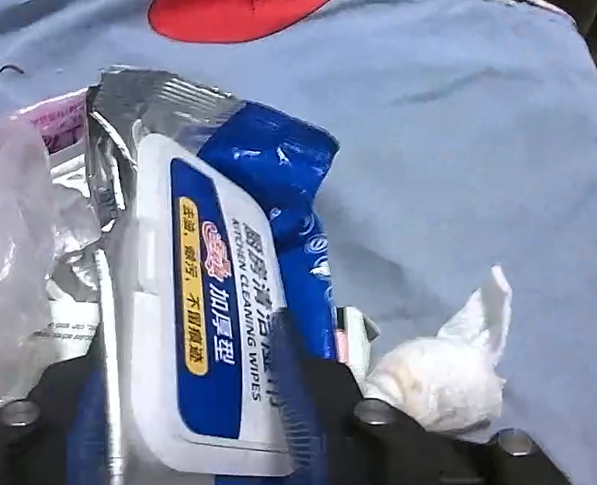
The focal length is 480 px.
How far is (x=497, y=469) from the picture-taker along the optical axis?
72mm

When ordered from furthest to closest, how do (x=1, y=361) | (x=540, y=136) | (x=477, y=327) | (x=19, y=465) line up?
1. (x=540, y=136)
2. (x=477, y=327)
3. (x=1, y=361)
4. (x=19, y=465)

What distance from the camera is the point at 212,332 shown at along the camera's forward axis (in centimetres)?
10.4

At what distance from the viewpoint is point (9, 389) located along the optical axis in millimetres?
118

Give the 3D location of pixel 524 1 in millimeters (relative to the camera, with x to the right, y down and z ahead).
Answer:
(148, -141, 245)

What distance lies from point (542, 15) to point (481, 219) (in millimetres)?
150

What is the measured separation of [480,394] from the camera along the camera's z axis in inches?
6.25

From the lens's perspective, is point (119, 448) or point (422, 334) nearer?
point (119, 448)

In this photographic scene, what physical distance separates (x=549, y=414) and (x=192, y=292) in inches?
6.93

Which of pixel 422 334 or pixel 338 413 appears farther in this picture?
pixel 422 334

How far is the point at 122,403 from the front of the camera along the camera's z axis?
8.4 centimetres

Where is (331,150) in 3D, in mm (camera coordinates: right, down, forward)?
(12, -32, 164)

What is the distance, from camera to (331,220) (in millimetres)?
193

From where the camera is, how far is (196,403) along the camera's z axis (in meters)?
0.092

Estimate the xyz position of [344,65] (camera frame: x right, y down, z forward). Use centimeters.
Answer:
(2.4, -8.2, 21.3)

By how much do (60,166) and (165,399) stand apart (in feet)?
0.405

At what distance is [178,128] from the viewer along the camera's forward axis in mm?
133

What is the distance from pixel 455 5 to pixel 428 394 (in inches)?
7.82

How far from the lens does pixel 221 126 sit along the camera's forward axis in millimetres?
142

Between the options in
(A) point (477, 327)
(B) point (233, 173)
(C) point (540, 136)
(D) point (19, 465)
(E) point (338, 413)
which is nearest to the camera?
(D) point (19, 465)

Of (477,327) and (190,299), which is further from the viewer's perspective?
(477,327)

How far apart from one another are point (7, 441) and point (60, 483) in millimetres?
13

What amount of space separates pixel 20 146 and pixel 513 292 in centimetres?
20.3
